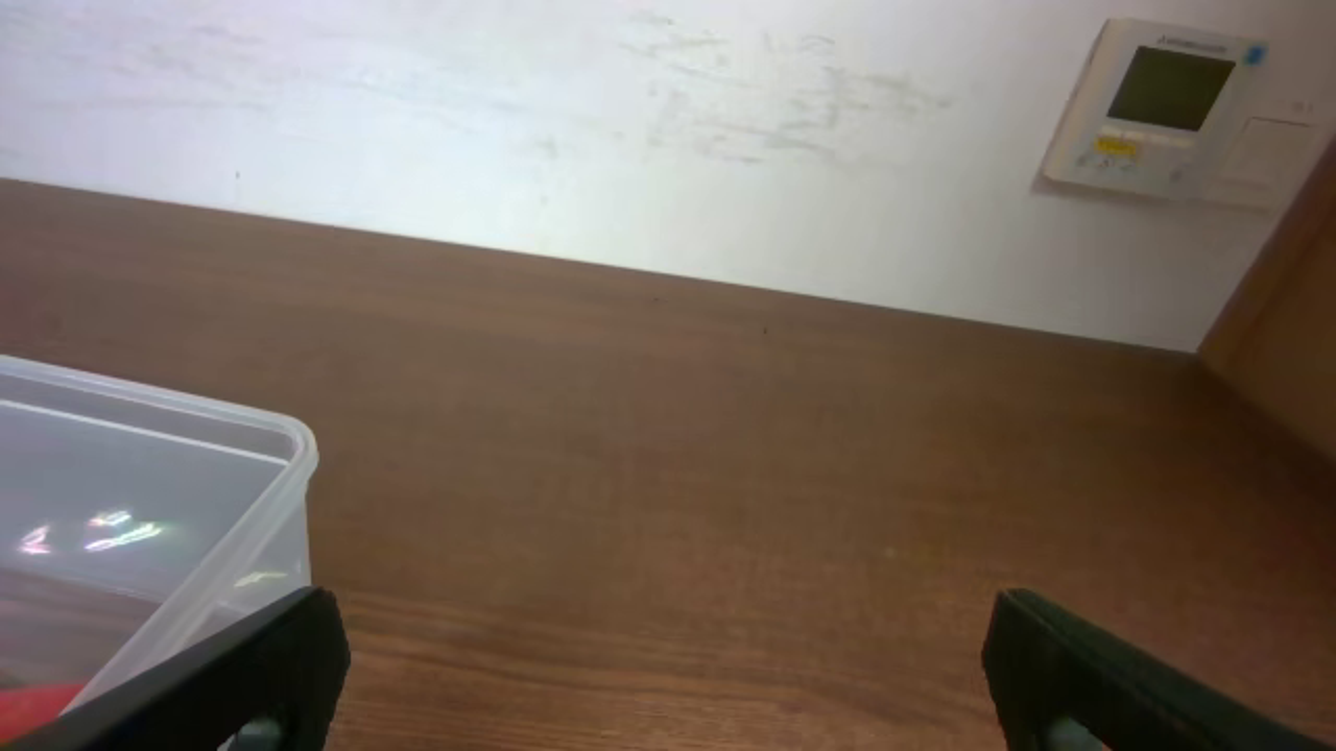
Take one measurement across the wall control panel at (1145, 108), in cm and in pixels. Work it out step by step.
Real size ≈ 14.4 cm
Edges: (1073, 95), (1240, 125)
Size in the image = sqrt((1240 - 1073)^2 + (125 - 95)^2) = 170 px
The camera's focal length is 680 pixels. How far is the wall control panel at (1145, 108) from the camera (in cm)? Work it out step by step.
Depth = focal length * real size / size in the image = 680 * 14.4 / 170 = 57.6 cm
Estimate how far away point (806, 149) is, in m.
0.569
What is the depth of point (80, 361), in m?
0.389
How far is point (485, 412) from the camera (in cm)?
41.1
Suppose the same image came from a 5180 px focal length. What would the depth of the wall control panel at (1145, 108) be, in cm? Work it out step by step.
Depth = focal length * real size / size in the image = 5180 * 14.4 / 170 = 438.8 cm
